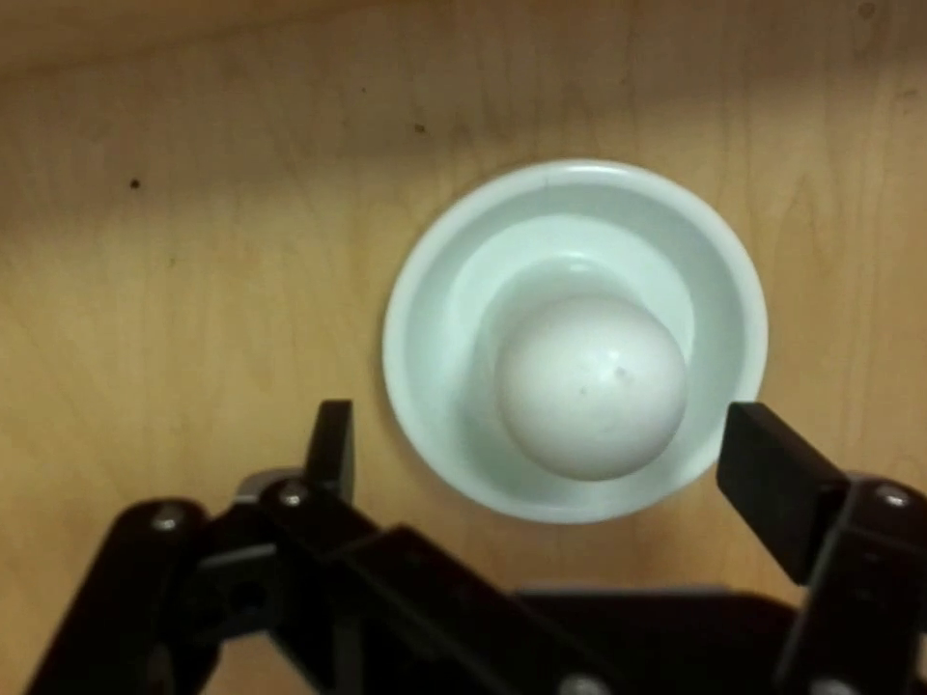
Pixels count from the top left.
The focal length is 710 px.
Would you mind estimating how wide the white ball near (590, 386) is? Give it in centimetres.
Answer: 4.2 cm.
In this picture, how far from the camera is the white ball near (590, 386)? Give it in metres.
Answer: 0.149 m.
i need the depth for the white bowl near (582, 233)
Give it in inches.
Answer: 7.6 in.
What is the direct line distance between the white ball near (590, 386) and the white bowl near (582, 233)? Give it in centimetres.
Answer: 6.0 cm.
